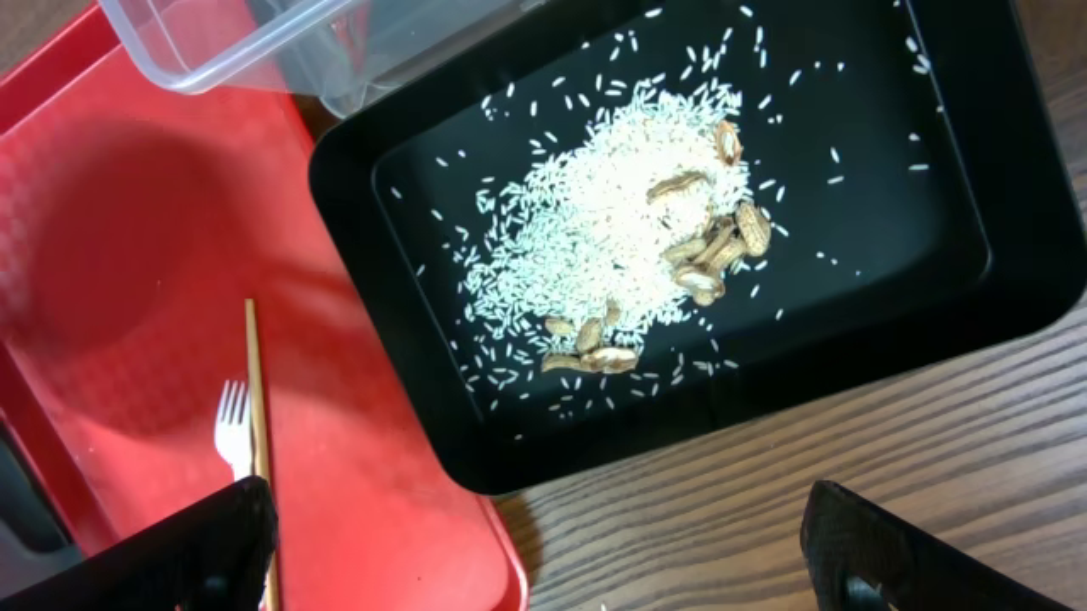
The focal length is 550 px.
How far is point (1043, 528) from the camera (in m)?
0.250
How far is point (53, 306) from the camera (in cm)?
35.0
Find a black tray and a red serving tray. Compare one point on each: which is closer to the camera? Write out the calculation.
Black tray: pixel (957, 236), depth ≈ 23.3 cm
Red serving tray: pixel (160, 223), depth ≈ 31.8 cm
Compare the depths: 23.3 < 31.8
Closer: black tray
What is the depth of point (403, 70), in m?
0.264
